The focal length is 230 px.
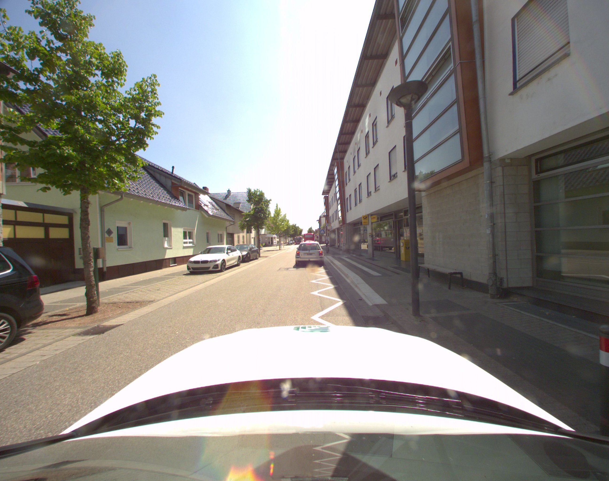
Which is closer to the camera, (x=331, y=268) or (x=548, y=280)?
(x=548, y=280)

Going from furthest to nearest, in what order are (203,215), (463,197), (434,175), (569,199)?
(203,215), (434,175), (463,197), (569,199)

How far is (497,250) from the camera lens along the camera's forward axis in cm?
511

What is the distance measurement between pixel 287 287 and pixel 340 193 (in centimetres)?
1937

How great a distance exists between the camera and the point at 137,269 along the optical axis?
1243cm

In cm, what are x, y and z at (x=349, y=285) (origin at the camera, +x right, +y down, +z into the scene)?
(134, 153, 761)

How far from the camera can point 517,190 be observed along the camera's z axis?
502 cm

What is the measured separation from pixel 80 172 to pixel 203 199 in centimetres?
1917

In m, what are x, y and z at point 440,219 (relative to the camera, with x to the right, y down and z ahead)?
(4.18, -0.61, 7.21)

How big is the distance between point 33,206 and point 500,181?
48.9 ft

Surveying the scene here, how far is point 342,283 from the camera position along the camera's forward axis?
8059 millimetres

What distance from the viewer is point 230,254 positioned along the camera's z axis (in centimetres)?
1375

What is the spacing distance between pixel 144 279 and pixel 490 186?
1333cm

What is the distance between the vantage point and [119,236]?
38.3ft

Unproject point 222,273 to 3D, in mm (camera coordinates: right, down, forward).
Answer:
(-4466, 1742, 11735)

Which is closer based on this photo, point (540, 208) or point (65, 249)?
point (540, 208)

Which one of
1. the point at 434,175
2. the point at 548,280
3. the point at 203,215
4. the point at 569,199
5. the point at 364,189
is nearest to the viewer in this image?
the point at 569,199

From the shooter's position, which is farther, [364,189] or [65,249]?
[364,189]

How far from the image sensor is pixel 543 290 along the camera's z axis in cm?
467

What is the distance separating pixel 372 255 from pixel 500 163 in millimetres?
11689

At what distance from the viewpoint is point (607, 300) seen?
3778mm

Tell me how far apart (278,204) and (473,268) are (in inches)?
1490

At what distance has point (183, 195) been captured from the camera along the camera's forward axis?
59.3ft
